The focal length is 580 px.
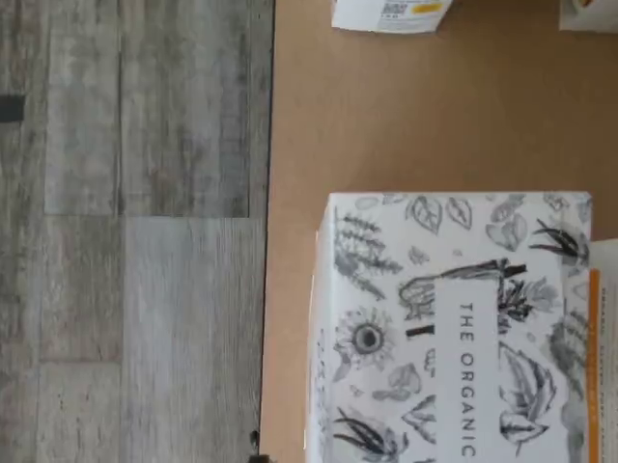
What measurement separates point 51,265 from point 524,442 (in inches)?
13.32

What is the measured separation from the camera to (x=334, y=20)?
0.32 m

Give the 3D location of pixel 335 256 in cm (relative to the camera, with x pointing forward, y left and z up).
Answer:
(14.0, -0.4, -0.3)

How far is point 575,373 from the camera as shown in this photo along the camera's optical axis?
0.448ft

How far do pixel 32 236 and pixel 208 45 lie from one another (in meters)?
0.17

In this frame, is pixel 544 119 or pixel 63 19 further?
pixel 63 19

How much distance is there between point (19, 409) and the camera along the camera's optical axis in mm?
381

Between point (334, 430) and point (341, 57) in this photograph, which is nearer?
point (334, 430)

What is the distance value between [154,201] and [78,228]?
0.05 m

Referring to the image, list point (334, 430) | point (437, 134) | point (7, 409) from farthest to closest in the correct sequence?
1. point (7, 409)
2. point (437, 134)
3. point (334, 430)

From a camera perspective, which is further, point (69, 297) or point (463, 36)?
point (69, 297)

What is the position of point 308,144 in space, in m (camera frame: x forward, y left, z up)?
(0.322, 0.005, 0.054)

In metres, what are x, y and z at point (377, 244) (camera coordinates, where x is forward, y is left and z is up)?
(0.138, -0.014, -0.001)

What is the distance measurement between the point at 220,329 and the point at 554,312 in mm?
284

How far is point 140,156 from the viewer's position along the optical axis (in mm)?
391

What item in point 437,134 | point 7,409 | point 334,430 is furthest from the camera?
point 7,409

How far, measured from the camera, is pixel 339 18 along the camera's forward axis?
0.31 metres

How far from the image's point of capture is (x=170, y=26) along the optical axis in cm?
39.6

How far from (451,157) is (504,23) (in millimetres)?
81

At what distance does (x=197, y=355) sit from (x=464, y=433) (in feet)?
0.92

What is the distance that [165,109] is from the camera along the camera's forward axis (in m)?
0.39

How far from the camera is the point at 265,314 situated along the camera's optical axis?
0.32 meters

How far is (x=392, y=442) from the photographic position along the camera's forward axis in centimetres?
13.3
